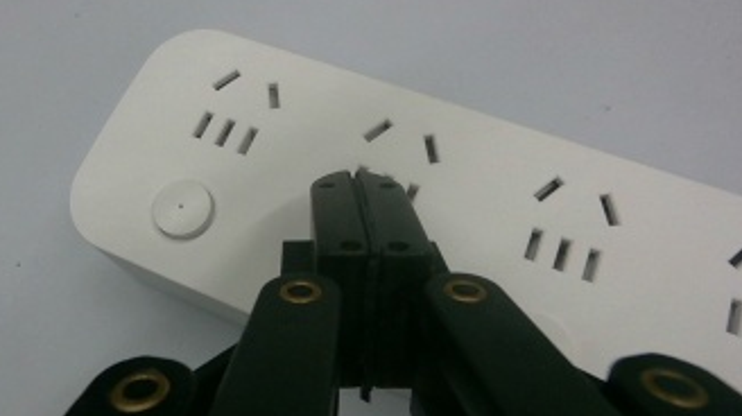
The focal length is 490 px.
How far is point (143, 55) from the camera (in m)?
0.17
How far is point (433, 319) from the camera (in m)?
0.07
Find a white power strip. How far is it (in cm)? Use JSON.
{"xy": [643, 261], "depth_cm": 10.6}
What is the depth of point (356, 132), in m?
0.12
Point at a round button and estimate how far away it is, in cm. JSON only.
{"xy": [184, 200], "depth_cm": 11.6}
